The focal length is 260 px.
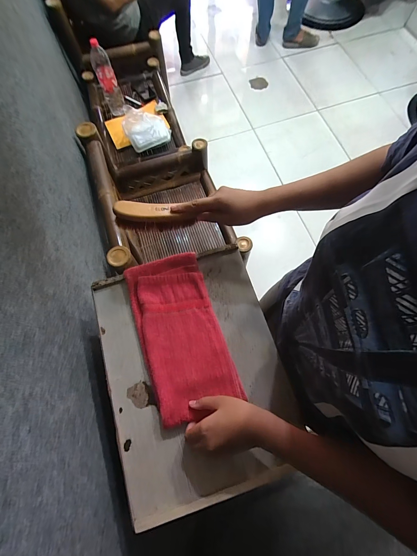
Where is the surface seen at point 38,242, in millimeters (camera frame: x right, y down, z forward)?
(-303, -64, 469)

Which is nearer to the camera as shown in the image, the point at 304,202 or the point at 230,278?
the point at 304,202

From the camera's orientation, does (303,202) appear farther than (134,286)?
No

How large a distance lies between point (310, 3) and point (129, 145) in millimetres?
1603

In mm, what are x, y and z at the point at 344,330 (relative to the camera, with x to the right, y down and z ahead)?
(126, 49, 243)

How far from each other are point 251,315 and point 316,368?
19.6 centimetres

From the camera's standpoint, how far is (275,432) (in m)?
0.365

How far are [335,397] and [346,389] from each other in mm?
27

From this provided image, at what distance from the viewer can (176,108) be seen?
2.042m

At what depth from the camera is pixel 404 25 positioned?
179.0 cm

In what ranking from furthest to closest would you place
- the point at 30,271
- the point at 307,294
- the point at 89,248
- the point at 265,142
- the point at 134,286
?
1. the point at 265,142
2. the point at 89,248
3. the point at 134,286
4. the point at 30,271
5. the point at 307,294

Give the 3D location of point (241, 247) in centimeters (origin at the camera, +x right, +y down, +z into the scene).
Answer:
(12.7, -11.6, 101.9)

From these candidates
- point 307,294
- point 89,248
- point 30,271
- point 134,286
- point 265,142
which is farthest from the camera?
point 265,142

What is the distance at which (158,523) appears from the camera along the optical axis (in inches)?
15.07

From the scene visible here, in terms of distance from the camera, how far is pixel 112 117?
133.2 centimetres

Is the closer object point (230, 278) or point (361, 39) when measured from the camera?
point (230, 278)

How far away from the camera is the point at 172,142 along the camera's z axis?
128.7 cm

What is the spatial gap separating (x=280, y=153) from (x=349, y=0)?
1.190m

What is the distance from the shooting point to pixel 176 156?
117.3 centimetres

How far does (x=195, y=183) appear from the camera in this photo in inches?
49.72

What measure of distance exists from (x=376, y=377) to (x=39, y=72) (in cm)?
110.0

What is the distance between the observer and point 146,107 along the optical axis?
1.255 metres

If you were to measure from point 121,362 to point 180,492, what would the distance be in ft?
0.711
